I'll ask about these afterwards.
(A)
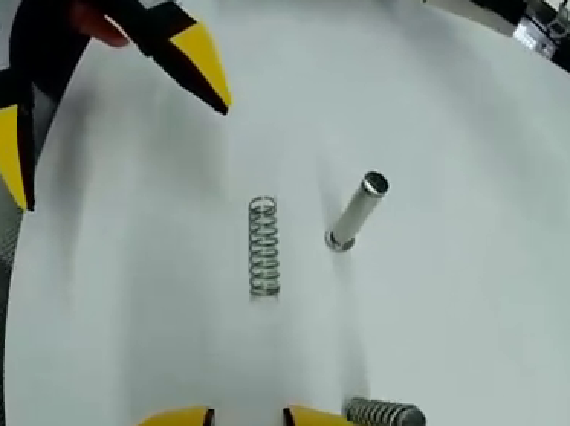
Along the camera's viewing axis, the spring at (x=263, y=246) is 17.2 centimeters out.
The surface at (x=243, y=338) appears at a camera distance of 14.8 centimeters.
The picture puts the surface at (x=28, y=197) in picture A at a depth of 10.8 centimeters.
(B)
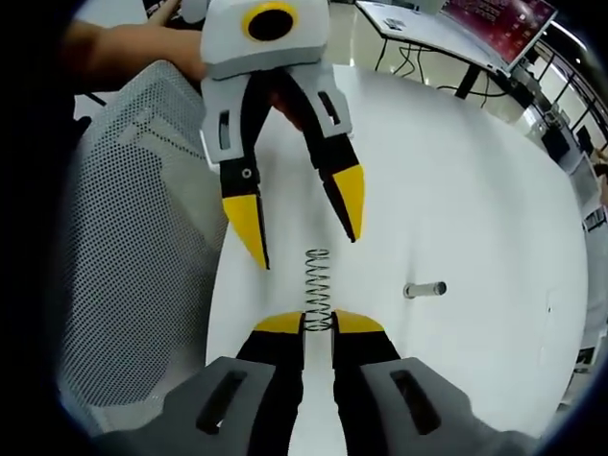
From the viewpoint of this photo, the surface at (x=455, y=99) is 30.1 centimeters away.
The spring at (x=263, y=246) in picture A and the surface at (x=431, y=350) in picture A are 11.2 centimeters apart.
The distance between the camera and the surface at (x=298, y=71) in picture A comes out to 26.2 centimeters.
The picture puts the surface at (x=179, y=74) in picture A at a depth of 14.9 centimeters.
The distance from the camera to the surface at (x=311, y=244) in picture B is 20.5 centimeters.
